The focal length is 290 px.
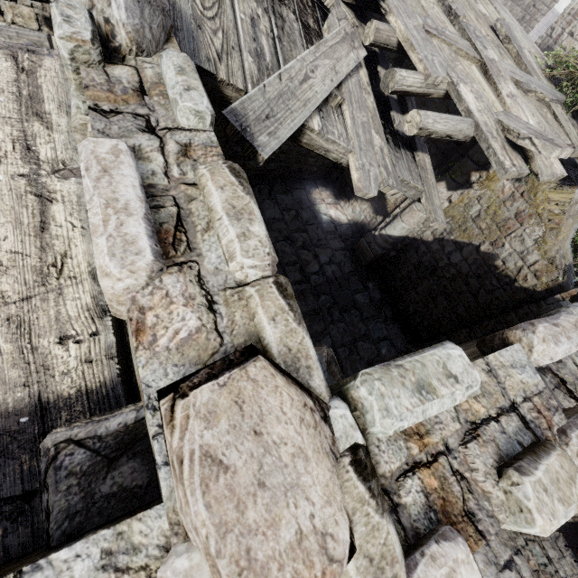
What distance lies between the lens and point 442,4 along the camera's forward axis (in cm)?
612

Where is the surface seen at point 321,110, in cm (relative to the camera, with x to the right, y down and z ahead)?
(43, -241, 391)

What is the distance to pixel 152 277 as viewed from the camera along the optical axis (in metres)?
1.10

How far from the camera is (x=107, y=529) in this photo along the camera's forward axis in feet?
2.49

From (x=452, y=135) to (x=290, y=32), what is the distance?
2957 millimetres

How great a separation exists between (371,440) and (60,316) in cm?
156

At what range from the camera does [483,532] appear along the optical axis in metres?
1.13

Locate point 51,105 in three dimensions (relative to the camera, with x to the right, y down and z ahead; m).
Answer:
(-1.54, -1.19, 1.87)

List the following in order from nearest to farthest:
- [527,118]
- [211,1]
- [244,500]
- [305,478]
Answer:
1. [244,500]
2. [305,478]
3. [211,1]
4. [527,118]

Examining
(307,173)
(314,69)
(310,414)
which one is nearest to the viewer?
(310,414)

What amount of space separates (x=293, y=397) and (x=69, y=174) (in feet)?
6.17

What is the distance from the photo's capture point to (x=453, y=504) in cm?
114

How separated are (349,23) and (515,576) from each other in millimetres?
14486

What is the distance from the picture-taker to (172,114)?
1.62m

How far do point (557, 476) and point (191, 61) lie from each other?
9.42ft

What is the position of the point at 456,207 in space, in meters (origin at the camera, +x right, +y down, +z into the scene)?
(5.14, -2.51, 8.88)

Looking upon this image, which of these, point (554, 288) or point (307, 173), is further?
point (307, 173)

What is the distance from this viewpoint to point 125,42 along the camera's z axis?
1.69 m

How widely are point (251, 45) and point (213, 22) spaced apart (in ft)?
1.55

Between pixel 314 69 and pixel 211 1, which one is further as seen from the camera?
pixel 314 69

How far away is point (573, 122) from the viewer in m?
6.36

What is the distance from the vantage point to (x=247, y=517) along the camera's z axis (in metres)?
0.76

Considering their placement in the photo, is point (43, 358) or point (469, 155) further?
point (469, 155)
